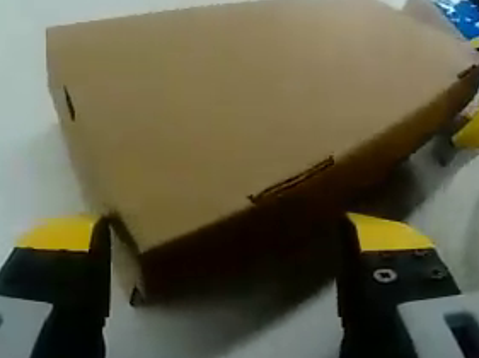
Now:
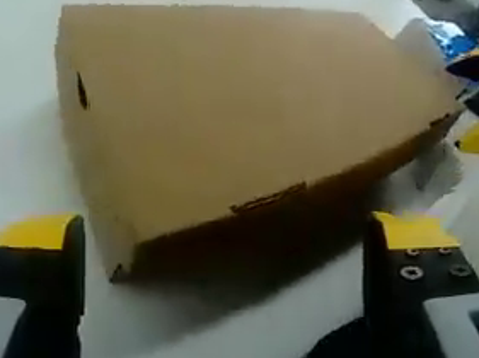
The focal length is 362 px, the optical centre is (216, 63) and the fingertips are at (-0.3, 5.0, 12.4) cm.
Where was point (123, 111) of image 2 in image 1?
[113, 123]
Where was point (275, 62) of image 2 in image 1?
[273, 58]
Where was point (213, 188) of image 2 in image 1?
[216, 190]
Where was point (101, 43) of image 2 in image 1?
[88, 59]
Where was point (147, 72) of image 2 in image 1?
[136, 87]
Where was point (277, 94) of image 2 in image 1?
[278, 93]
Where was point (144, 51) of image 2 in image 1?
[130, 66]
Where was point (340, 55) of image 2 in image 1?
[342, 40]
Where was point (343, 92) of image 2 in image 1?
[350, 80]
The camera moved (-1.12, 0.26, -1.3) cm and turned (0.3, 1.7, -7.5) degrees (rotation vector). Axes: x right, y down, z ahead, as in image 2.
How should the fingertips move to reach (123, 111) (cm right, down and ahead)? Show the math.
Match in image 1: (113, 123)
Lens distortion: too large to triangulate
Depth by eye ≈ 16.9 cm
Right of the camera ≈ -4.5 cm
Down from the camera ≈ 2.3 cm
From the fingertips = (right, down, depth) - fingertips = (-4.5, 2.3, 16.9) - (-0.3, 5.0, 12.4) = (-4.2, -2.7, 4.5) cm
Would closing now pinch that exact spot? no
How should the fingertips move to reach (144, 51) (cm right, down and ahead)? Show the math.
Match in image 1: (130, 66)
Lens distortion: small
With the camera's turn undone = (130, 66) rotated by (-0.3, -1.7, 7.5) degrees = (119, 56)
Disparity in x = 119 - 144 = -25 px
Pixels from centre = 119 - 216 = -97 px
Depth = (focal length * move right - pixels from centre * move ahead) / disparity = (362 * (-1.12) - (-97) * (-1.3)) / (-25) = (-405.44 - 126.1) / (-25) = -531.54 / (-25) = 21.3 cm
Right of the camera = (x - centre x) * depth / focal length = (144 - 216) * 21.3 / 362 = -4.2 cm
Down from the camera = (y - centre y) * depth / focal length = (51 - 63) * 21.3 / 362 = -0.7 cm
From the fingertips = (right, down, depth) - fingertips = (-4.2, -0.7, 21.3) - (-0.3, 5.0, 12.4) = (-3.9, -5.7, 8.9) cm
Would closing now pinch that exact spot? no
